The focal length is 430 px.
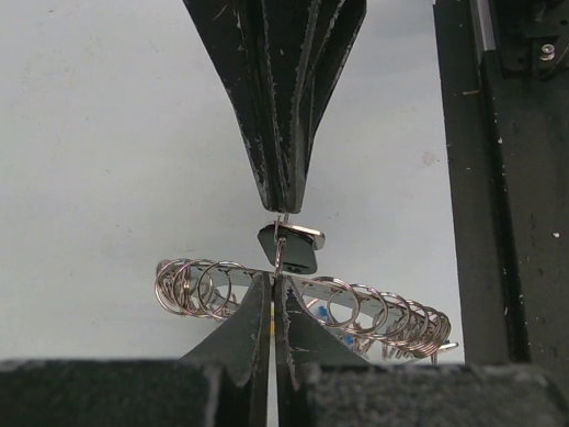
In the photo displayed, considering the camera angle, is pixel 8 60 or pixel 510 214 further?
pixel 8 60

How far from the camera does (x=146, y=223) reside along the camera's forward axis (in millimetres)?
390

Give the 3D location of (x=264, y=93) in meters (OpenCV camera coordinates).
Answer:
(-0.006, -0.033, 0.120)

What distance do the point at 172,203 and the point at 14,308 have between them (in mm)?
169

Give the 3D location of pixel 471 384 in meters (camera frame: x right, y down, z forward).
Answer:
(0.015, 0.014, 0.033)

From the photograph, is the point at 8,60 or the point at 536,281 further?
the point at 8,60

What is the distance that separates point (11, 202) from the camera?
428mm

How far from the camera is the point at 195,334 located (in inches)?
13.27

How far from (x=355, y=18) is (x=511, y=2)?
0.350m

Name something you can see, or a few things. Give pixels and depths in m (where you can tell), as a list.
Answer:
- rail (537, 187): 0.344 m
- blue key (348, 340)
- keyring (192, 283)
- black key (300, 251)

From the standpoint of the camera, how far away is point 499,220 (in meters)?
0.345

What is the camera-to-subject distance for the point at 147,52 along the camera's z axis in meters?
0.485

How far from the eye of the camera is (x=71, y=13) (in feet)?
1.763

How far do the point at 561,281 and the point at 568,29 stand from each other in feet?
0.763

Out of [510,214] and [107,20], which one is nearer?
[510,214]

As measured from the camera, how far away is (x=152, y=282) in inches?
14.31

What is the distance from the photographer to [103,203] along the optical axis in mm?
408

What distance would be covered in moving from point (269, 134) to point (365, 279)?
233 millimetres
